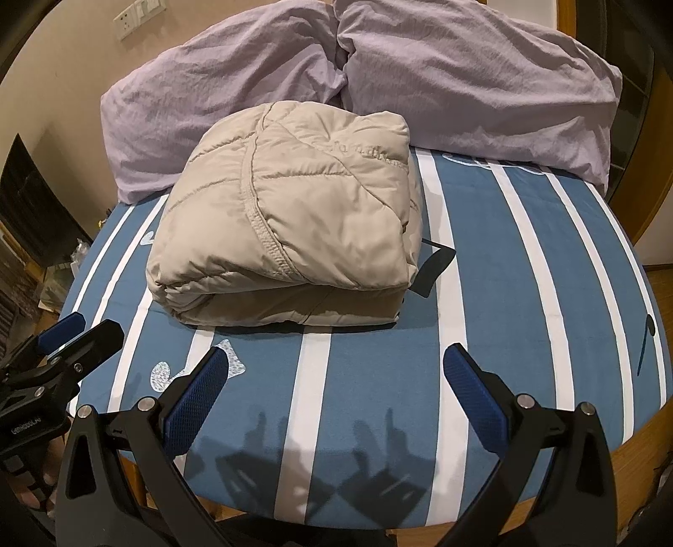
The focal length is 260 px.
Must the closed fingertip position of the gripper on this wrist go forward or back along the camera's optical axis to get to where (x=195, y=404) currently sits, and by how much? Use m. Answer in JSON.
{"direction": "back", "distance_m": 0.056}

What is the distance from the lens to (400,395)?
0.192 metres

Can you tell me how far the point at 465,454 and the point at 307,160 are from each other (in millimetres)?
269

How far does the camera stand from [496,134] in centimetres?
31.7

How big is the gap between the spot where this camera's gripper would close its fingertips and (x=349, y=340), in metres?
0.101

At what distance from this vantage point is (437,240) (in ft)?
0.904

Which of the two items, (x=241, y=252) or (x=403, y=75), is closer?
(x=241, y=252)

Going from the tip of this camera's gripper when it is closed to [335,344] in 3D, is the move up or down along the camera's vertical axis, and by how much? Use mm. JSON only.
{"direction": "down", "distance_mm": 25}

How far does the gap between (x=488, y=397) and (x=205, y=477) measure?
0.803 ft

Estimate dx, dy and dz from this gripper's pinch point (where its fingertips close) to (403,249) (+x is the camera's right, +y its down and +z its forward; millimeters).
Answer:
(47, -56, 52)

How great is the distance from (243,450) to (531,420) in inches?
8.61

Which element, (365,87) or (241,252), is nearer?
(241,252)

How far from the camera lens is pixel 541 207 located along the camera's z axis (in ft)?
0.930

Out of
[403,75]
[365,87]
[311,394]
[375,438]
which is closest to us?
[375,438]

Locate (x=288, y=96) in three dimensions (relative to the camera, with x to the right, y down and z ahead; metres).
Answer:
(-0.079, -0.302, 0.355)

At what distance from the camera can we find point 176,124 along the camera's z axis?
1.185 feet

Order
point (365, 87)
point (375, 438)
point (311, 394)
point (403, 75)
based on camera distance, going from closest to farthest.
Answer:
point (375, 438) → point (311, 394) → point (403, 75) → point (365, 87)

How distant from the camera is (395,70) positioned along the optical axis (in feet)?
0.939

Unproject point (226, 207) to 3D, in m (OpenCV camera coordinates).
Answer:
(-0.086, -0.055, 0.189)

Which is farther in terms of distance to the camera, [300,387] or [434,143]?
[434,143]

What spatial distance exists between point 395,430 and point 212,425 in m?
0.166

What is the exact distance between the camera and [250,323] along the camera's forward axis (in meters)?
0.234

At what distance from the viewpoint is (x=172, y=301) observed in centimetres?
22.0

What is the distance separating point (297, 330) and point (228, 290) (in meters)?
0.078

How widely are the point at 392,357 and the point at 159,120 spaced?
56.6 cm

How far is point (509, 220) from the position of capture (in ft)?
0.905

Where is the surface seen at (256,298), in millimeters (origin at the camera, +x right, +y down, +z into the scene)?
(-69, 19, 220)
